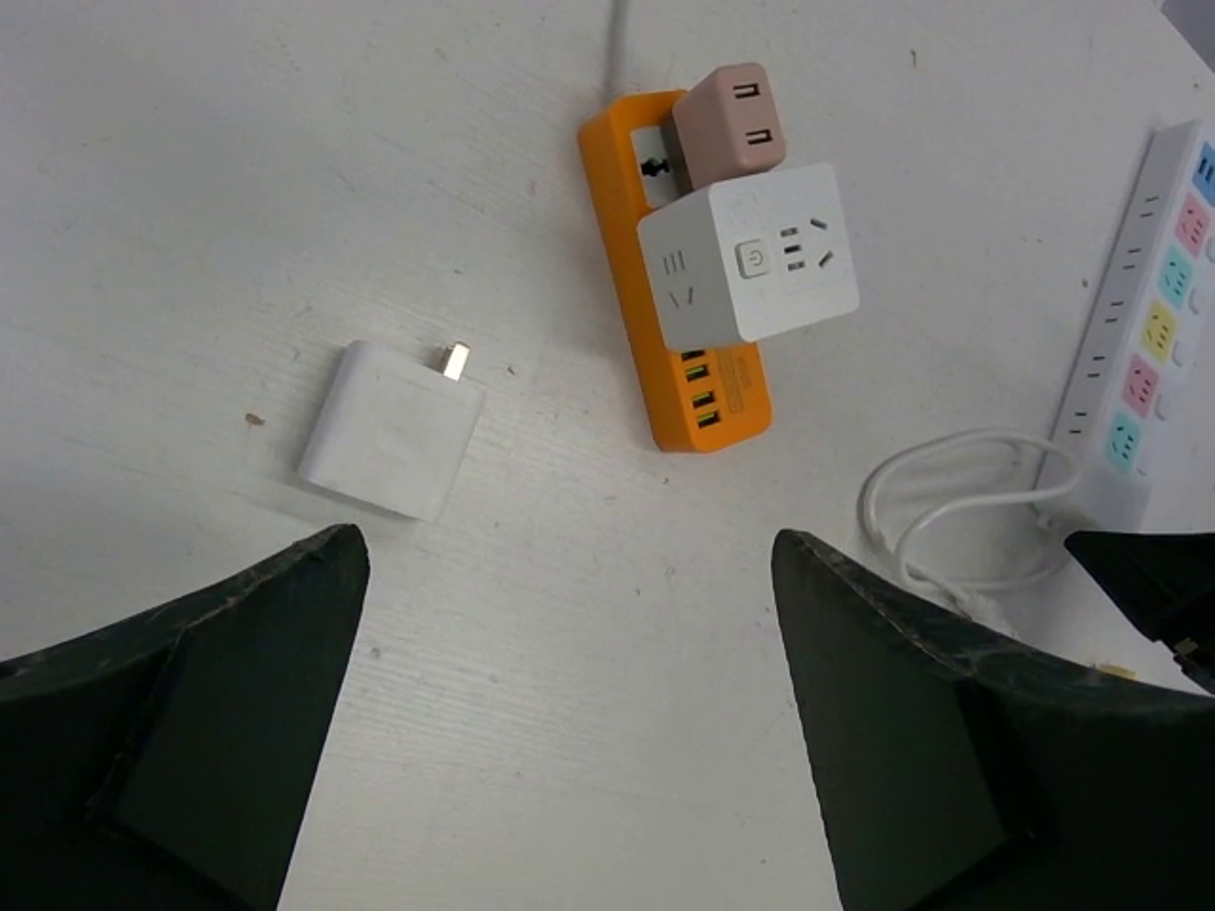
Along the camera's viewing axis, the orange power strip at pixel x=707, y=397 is 34.2 centimeters out.
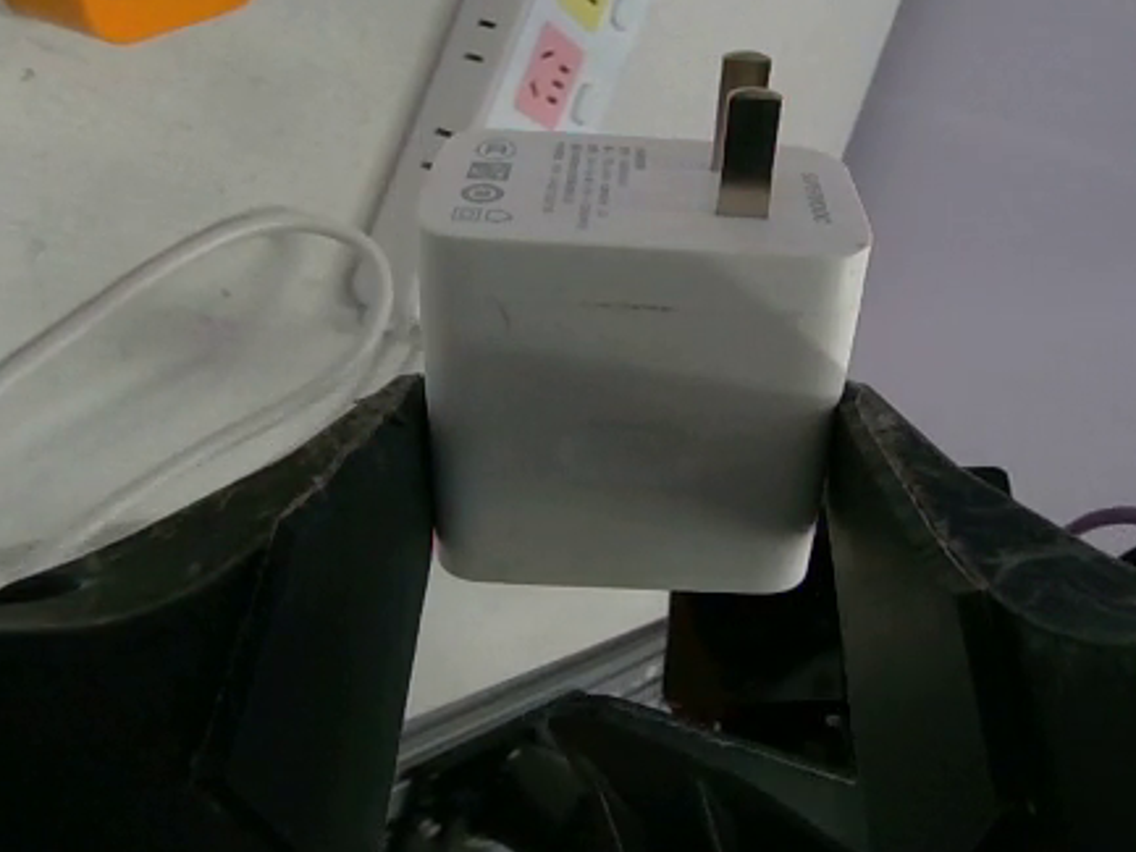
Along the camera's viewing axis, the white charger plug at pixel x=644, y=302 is 12.0 centimeters out.
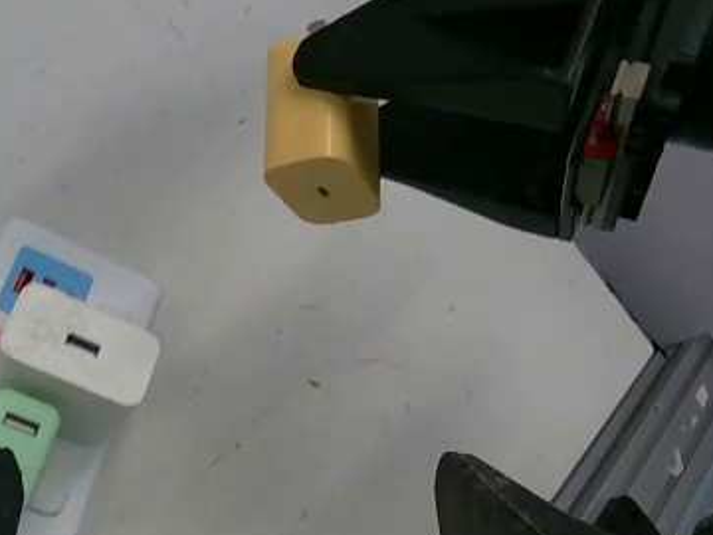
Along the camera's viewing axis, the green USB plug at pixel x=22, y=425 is 27.1 centimeters out.
